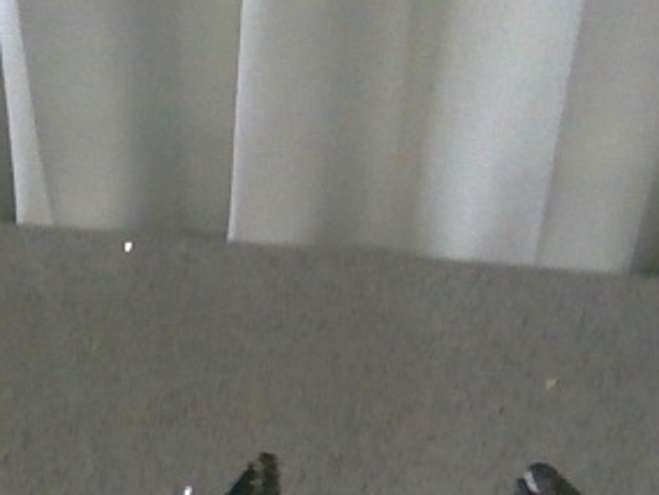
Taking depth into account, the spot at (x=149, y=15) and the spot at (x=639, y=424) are 0.364 m apart.
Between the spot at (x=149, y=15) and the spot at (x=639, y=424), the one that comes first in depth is the spot at (x=639, y=424).
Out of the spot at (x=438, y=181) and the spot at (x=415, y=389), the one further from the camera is the spot at (x=438, y=181).
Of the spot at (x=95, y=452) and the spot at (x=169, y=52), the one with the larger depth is the spot at (x=169, y=52).
